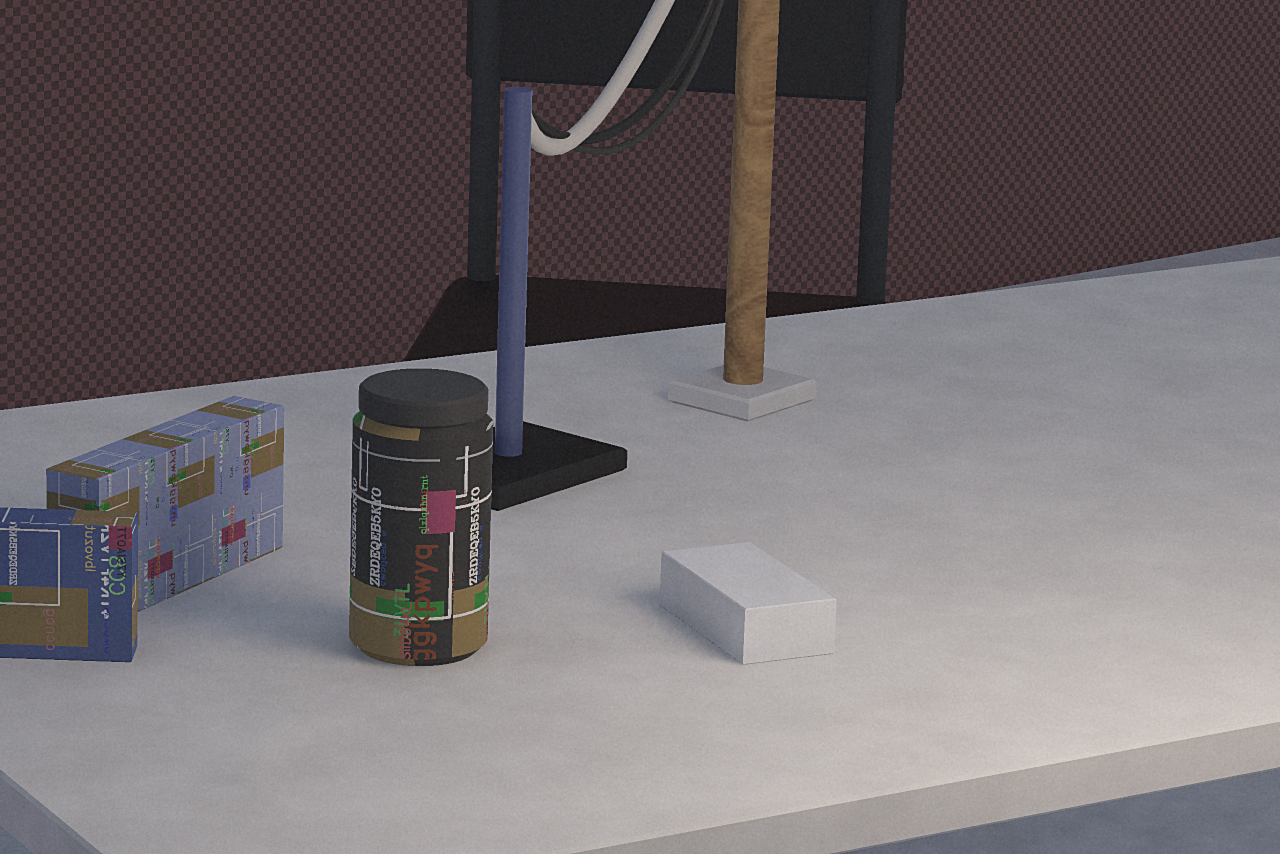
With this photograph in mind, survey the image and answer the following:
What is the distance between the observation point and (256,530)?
254.3cm

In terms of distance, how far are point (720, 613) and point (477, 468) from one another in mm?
164

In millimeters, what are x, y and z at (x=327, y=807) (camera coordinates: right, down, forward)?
(-153, 187, 2179)

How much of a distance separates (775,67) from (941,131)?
3262 mm

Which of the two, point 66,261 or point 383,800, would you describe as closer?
point 383,800

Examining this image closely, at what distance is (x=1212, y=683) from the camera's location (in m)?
2.400

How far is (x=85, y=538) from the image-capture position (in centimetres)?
235.2

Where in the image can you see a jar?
(420, 517)

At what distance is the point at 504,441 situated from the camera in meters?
2.709

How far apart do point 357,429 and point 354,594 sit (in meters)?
0.093

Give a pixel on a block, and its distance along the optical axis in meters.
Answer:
[748, 603], 2.402 meters

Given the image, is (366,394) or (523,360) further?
(523,360)

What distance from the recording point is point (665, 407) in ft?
9.456

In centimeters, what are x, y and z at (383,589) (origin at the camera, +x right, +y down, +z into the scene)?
(-13.7, 8.7, 236.9)

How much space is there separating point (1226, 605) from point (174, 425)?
1.987 feet

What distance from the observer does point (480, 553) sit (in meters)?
2.379

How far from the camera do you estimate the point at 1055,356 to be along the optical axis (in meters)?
3.037

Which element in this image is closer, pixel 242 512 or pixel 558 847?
pixel 558 847

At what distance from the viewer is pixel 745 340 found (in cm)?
287.7
